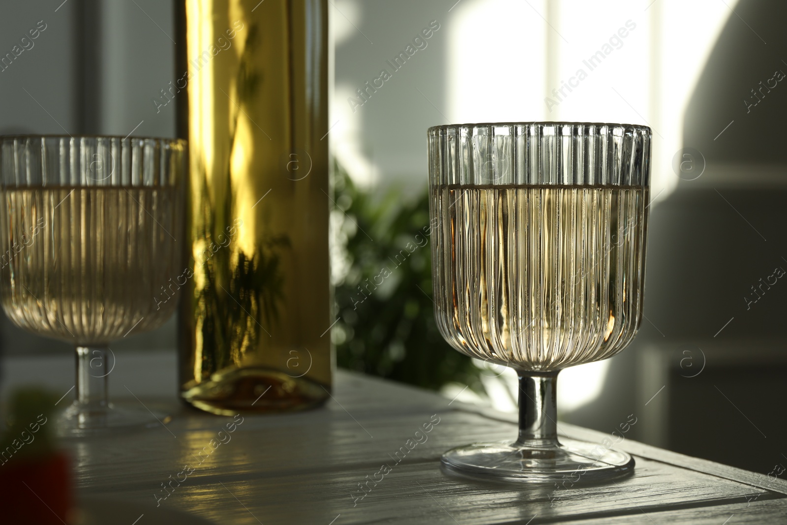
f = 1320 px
Prompt: The wine glass stem at column 537, row 409: how wide in inches?
Response: I'd estimate 0.6 inches.

Prompt: What's the end-to-end length of the wine glass rim at column 538, row 125 in inches?
Response: Around 3.3 inches long.

Prompt: What's the spatial distance between the wine glass foot at column 538, row 463 and the wine glass rim at column 538, row 125 in inches?
Response: roughly 5.0 inches

Prompt: How long is the wine glass stem at column 537, row 409 physically in inches?
Response: Somewhere around 1.1 inches.

Prompt: The wine glass foot at column 538, row 463: how long in inches?
Response: It's 2.9 inches long.

Prompt: The wine glass rim at column 538, row 125 or the bottle base: which one is nearer the camera?
Response: That's the wine glass rim.

